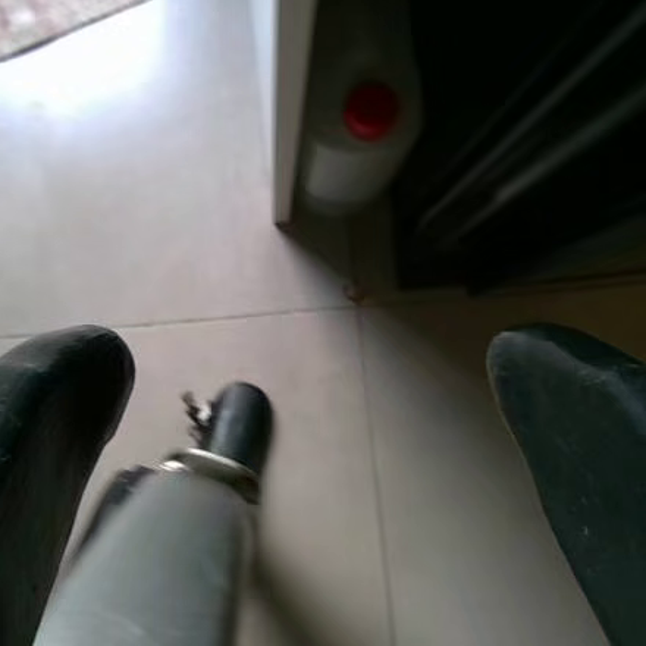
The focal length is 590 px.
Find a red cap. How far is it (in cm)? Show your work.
Pixel: (363, 134)
Endpoints: (350, 130), (391, 89)
Size in pixels = √((391 − 350)² + (130 − 89)²) = 58 px
True size ≈ 4.6 cm
Depth = focal length × true size / size in pixels = 590 × 4.6 / 58 = 46.8 cm
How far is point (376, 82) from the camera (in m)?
0.459
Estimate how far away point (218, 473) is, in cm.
26.7
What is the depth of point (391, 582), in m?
0.654
